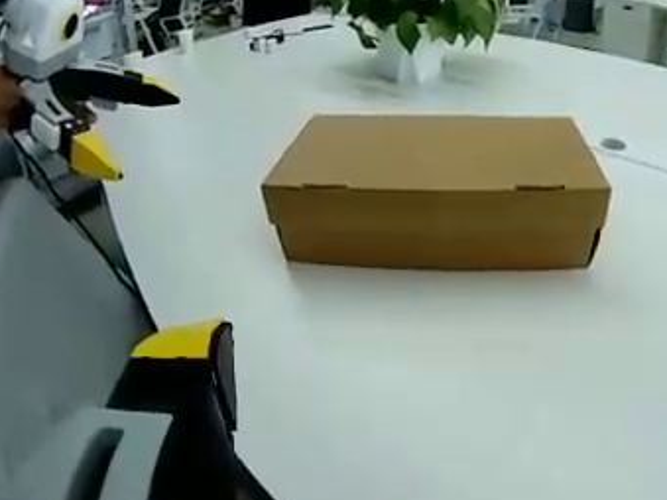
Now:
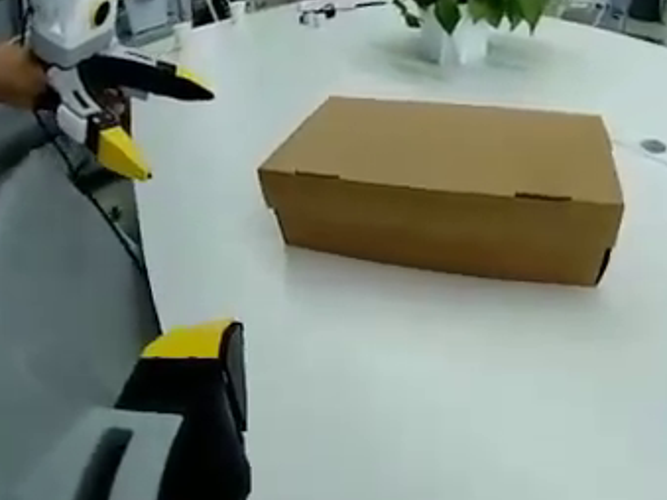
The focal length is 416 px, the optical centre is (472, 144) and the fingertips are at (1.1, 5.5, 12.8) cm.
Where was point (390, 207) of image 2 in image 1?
[397, 212]
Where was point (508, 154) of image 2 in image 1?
[492, 156]
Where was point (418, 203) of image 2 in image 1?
[420, 205]
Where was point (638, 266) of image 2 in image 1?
[618, 251]
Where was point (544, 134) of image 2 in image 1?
[525, 136]
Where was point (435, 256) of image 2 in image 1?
[433, 255]
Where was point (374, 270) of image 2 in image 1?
[375, 275]
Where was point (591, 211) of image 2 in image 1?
[581, 197]
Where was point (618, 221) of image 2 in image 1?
[606, 204]
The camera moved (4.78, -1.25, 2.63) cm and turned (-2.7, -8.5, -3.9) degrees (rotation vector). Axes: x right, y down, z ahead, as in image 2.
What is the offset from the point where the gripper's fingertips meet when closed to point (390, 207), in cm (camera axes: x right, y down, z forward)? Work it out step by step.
Same point in image 1: (397, 212)
Lens distortion: small
Without the rotation = (397, 212) rotated by (2.7, 8.5, 3.9) degrees = (456, 188)
Disparity in x = 456 - 390 = 66 px
Pixels from centre = 456 - 472 = -16 px
Depth = (focal length · move right - pixels from centre · move ahead) / disparity = (416 · 4.78 - (-16) · 2.63) / 66 = (1988.48 - (-42.08)) / 66 = 2030.56 / 66 = 30.8 cm
Right of the camera ≈ -6.2 cm
Down from the camera ≈ 4.8 cm
Offset = (right, down, depth) - fingertips = (-6.2, 4.8, 30.8) - (1.1, 5.5, 12.8) = (-7.3, -0.7, 18.0) cm
Between the fingers? no
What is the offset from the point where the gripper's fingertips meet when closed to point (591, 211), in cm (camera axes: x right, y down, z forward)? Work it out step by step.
Same point in image 1: (581, 197)
Lens distortion: small
Without the rotation = (581, 197) rotated by (2.7, 8.5, 3.9) degrees = (646, 189)
Disparity in x = 646 - 591 = 55 px
Pixels from centre = 646 - 472 = 174 px
Depth = (focal length · move right - pixels from centre · move ahead) / disparity = (416 · 4.78 - 174 · 2.63) / 55 = (1988.48 - 457.62) / 55 = 1530.86 / 55 = 27.8 cm
Right of the camera ≈ 8.3 cm
Down from the camera ≈ 4.6 cm
Offset = (right, down, depth) - fingertips = (8.3, 4.6, 27.8) - (1.1, 5.5, 12.8) = (7.2, -0.9, 15.0) cm
Between the fingers? no
